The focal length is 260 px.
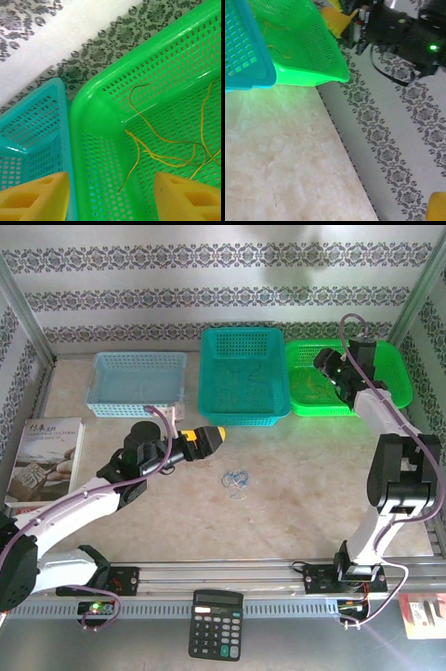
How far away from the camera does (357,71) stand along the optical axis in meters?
0.749

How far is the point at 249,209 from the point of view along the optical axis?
1.110 ft

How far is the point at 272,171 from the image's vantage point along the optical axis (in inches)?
16.23

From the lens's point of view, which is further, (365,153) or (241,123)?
(365,153)

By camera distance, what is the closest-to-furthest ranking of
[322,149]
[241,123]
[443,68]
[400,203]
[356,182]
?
[443,68]
[241,123]
[322,149]
[356,182]
[400,203]

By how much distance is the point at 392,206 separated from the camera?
0.720 m

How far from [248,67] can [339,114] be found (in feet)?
1.478

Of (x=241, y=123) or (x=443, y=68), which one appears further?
(x=241, y=123)

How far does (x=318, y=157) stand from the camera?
21.85 inches

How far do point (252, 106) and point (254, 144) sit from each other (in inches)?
3.00

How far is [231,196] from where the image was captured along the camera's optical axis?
12.68 inches

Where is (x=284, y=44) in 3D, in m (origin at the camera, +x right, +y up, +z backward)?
(-0.131, 0.170, -0.655)

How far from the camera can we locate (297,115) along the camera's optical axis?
0.558m

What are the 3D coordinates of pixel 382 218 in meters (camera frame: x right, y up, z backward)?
(0.126, -0.296, -0.731)

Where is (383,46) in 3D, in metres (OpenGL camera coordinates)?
(0.068, 0.093, -0.389)

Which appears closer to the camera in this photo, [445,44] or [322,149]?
[445,44]

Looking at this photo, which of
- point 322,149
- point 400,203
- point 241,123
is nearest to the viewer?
point 241,123

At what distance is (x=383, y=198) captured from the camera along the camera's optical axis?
72.8cm

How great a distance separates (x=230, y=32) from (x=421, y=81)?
0.490 meters

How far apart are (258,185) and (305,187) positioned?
0.378ft

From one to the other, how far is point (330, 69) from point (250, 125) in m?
0.330

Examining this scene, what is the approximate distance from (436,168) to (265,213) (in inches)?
18.43

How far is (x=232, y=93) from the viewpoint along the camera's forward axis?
41.4cm
